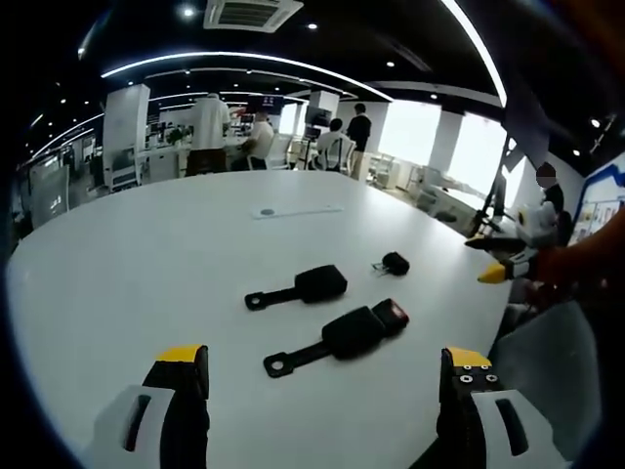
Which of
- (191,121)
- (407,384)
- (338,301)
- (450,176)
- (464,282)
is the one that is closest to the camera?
(407,384)

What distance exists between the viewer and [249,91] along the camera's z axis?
182.30 inches

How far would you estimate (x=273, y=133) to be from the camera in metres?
2.26

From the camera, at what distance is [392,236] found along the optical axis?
55.8 centimetres

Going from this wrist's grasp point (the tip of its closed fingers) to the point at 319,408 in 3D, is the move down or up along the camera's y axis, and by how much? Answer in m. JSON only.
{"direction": "down", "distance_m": 0.112}

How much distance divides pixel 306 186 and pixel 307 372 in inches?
29.35

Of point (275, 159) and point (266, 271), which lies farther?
point (275, 159)

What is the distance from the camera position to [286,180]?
88.1cm

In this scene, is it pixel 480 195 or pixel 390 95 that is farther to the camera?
pixel 390 95

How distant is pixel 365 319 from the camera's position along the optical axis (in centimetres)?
25.6

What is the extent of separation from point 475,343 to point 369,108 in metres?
6.15

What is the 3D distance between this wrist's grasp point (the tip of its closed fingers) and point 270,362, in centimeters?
13.5

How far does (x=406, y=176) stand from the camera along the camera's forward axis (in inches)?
163.71

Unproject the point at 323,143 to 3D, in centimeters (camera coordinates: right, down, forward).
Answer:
(2.7, -154.1, 270.7)

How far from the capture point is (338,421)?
0.16m

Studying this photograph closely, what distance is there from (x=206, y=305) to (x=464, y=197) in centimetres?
274.5

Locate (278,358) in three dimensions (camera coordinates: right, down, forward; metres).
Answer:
(-0.051, 0.128, 0.217)

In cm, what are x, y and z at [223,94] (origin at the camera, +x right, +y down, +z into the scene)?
(-292.6, -461.3, 431.3)

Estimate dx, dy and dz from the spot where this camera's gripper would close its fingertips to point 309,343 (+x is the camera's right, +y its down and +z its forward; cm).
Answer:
(-2.0, 6.1, 13.1)

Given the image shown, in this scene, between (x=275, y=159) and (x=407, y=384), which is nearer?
(x=407, y=384)

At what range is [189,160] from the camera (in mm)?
1983

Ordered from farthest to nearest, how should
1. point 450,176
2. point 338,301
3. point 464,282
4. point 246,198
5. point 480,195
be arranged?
point 450,176
point 480,195
point 246,198
point 464,282
point 338,301

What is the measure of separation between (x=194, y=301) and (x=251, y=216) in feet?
1.00

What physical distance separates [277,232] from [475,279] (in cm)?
52.9

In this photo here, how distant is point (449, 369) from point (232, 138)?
3.29 m

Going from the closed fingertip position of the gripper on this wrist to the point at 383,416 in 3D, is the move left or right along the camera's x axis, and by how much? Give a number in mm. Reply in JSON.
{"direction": "right", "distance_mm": 65}

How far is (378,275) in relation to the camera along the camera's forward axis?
0.40m
